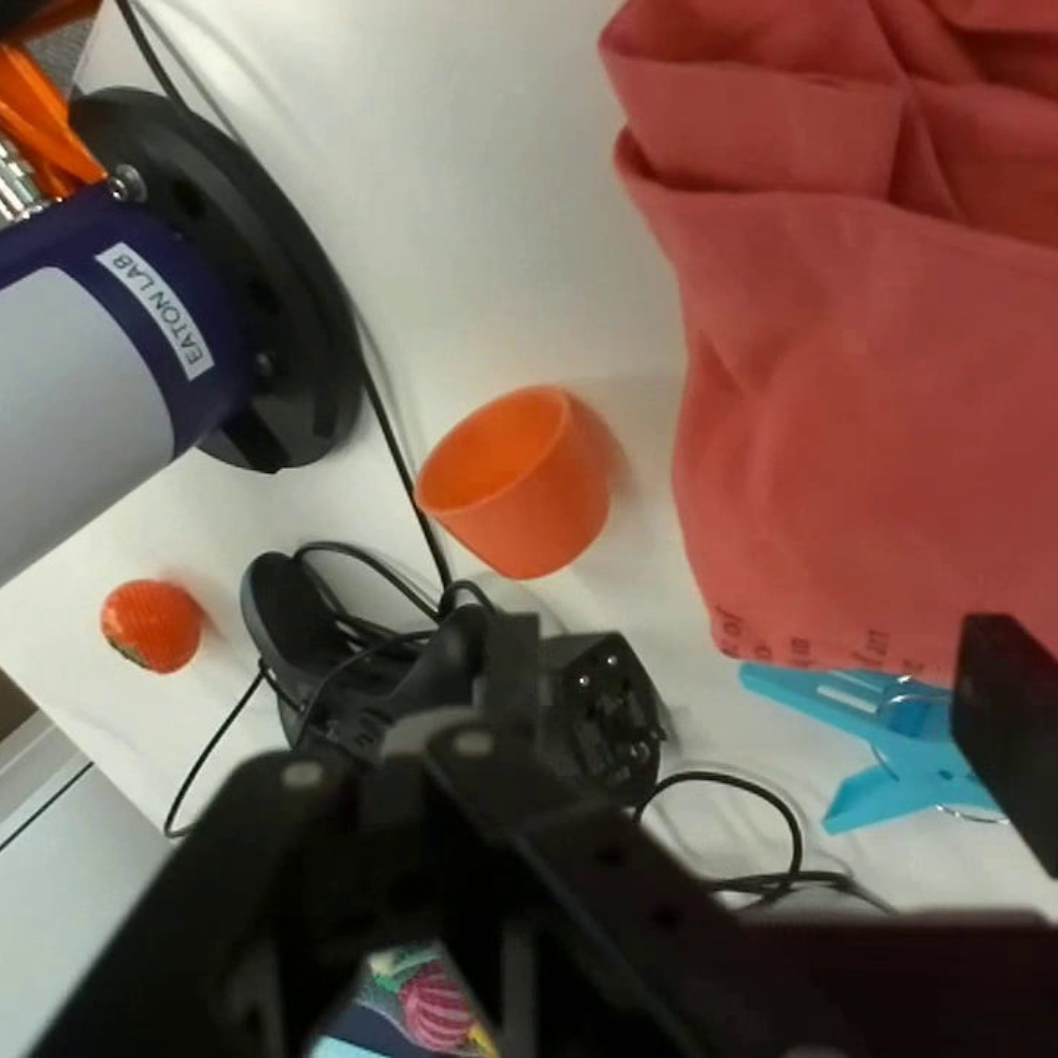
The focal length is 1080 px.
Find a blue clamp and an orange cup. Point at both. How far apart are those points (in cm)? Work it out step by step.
Blue clamp: at (880, 707), depth ≈ 33.7 cm
Orange cup: at (515, 472), depth ≈ 35.2 cm
Offset across the image ≈ 13.7 cm
Depth offset = 35.2 − 33.7 = 1.5 cm
Straight-line distance = √(offset across the image² + depth offset²) = √(13.7² + 1.5²) = 13.8 cm
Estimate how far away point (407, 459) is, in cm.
42.4
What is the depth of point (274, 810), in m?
0.108
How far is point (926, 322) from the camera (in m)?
0.221
